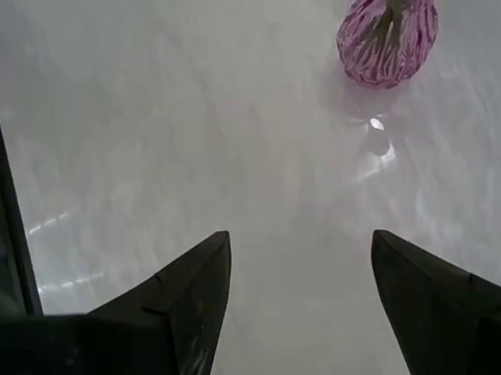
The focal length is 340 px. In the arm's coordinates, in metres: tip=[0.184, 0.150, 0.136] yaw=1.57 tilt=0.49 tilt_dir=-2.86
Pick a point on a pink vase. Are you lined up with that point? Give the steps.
Pink vase: at (383, 63)
Going straight down, the gripper lands at: (313, 236)
Gap right in the image ~ 0.047 m
Gap up in the image ~ 0.112 m
Image right, in the arm's axes = (cos(yaw), sin(yaw)) = (cos(1.57), sin(1.57)) = (0.001, 1.000)
Image up, in the arm's axes = (-sin(yaw), cos(yaw)) = (-1.000, 0.001)
Move = gap right * image right + gap up * image up = 0.047 * (0.001, 1.000) + 0.112 * (-1.000, 0.001) = (-0.112, 0.047) m
New position = tip + move = (0.184, 0.150) + (-0.112, 0.047) = (0.072, 0.197) m
Length of the move = sqrt((-0.112)**2 + 0.047**2) = 0.121 m
Lined up (within 0.02 m)? 0.121 >= 0.02, so no
